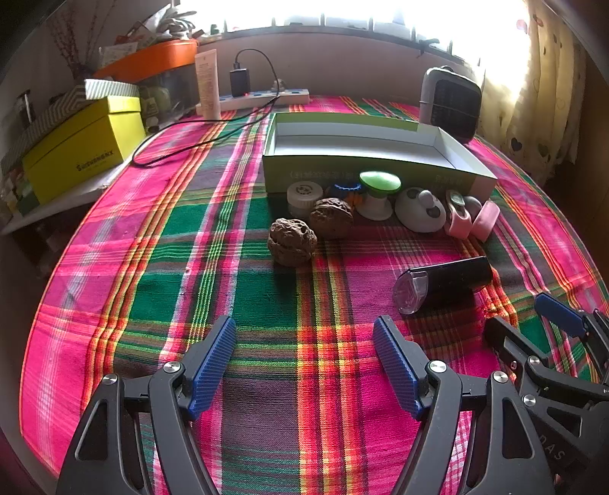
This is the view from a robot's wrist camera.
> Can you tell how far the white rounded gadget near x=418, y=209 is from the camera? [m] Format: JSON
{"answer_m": 0.165}
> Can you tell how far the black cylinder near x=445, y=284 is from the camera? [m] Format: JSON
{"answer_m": 0.111}
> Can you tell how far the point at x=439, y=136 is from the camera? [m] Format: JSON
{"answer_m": 0.273}
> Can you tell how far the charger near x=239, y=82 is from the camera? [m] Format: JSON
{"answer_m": 0.397}
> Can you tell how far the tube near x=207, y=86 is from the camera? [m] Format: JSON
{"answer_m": 0.306}
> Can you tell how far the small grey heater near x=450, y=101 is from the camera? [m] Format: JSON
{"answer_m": 0.273}
